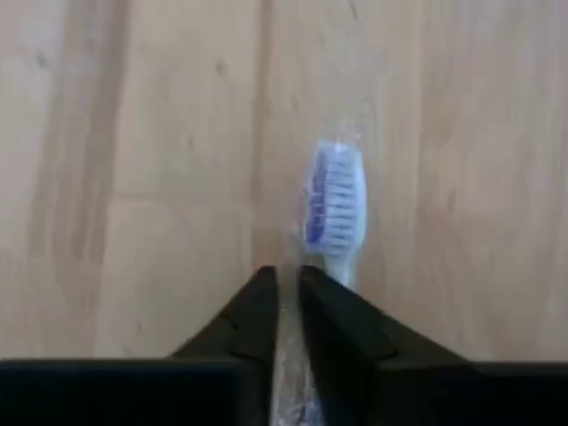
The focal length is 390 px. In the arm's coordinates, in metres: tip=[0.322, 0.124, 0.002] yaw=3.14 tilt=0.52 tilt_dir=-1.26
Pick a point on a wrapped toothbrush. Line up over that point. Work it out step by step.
Wrapped toothbrush: at (329, 225)
Where the gripper would land: (288, 280)
Offset right in the image ≈ 0.012 m
Offset up in the image ≈ 0.014 m
Image right, in the arm's axes = (cos(yaw), sin(yaw)) = (cos(3.14), sin(3.14)) = (-1.000, 0.002)
Image up, in the arm's axes = (-sin(yaw), cos(yaw)) = (-0.002, -1.000)
Move = offset right × image right + offset up × image up = 0.012 × (-1.000, 0.002) + 0.014 × (-0.002, -1.000) = (-0.012, -0.014) m
Goal = tip + move = (0.322, 0.124) + (-0.012, -0.014) = (0.310, 0.110) m
Distance to move = √((-0.012)² + (-0.014)²) = 0.018 m
Lined up already (within 0.02 m)? 0.018 < 0.02, so yes
